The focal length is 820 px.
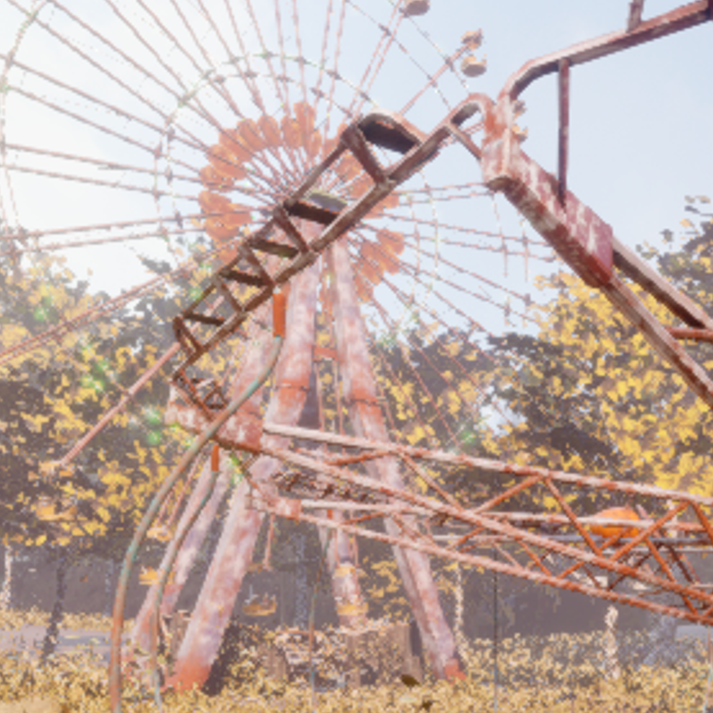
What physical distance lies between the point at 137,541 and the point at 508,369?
39764 millimetres

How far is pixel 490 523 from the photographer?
427cm

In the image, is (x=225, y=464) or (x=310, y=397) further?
(x=310, y=397)

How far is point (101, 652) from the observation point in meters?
56.1

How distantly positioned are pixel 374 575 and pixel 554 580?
60.3 meters

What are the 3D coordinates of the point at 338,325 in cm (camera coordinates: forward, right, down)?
(4602, -90, -135)

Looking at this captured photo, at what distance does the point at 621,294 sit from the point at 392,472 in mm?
41525

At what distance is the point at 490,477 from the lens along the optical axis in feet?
114

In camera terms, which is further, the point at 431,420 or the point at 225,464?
the point at 431,420

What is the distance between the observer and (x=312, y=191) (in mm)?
47410

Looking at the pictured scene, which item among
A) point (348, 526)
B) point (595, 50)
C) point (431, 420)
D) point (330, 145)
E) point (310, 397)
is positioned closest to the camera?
point (595, 50)

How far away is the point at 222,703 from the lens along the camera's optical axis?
96.4 feet

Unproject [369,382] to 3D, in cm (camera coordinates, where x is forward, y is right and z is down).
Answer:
(4478, 77, 168)

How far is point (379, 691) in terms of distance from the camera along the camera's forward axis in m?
37.1

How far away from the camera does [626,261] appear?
2.28m

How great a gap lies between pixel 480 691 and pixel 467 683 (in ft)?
2.24

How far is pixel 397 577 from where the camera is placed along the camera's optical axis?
6524 centimetres

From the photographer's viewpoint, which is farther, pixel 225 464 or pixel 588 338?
pixel 225 464

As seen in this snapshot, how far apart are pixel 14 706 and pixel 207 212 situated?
28.2m

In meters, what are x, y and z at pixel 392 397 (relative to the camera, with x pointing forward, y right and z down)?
(68.72, 3.12, 3.86)

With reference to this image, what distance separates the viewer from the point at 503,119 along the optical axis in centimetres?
196

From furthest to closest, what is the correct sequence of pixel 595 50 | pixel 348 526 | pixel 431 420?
1. pixel 431 420
2. pixel 348 526
3. pixel 595 50

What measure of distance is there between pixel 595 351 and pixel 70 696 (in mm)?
25836
